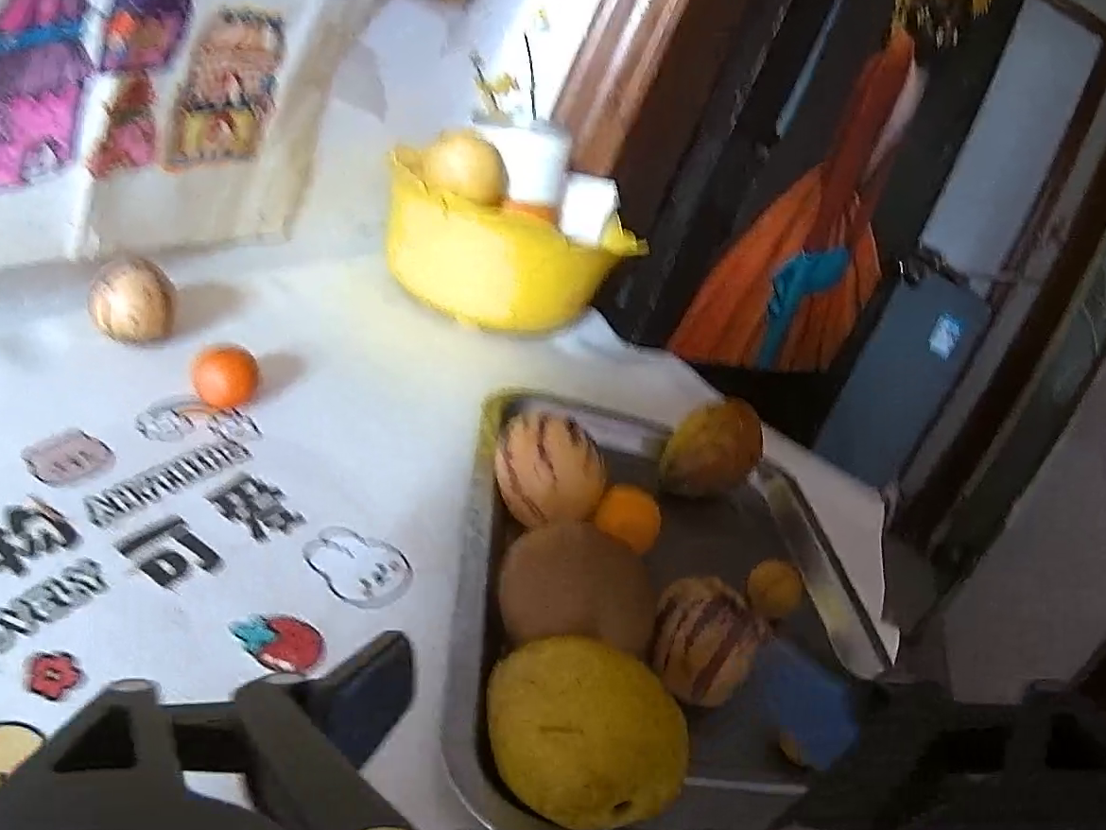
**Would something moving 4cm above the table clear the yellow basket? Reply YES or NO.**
NO

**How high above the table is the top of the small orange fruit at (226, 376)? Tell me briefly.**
Its top is 2.5cm up.

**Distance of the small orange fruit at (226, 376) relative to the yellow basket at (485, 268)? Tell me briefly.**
Around 22.1cm.

